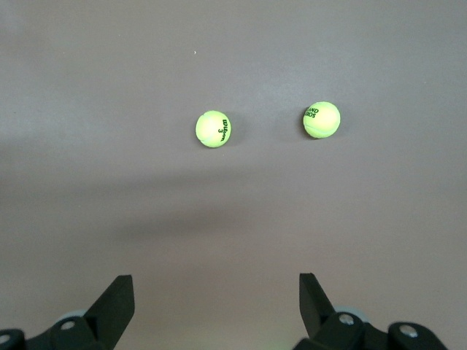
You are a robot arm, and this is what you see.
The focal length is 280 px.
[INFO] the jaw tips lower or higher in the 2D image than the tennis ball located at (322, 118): Lower.
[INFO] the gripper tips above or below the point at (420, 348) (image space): Above.
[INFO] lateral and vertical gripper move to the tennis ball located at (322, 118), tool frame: Right: 17.1 centimeters, up: 12.3 centimeters.
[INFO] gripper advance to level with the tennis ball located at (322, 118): 36.1 centimeters.
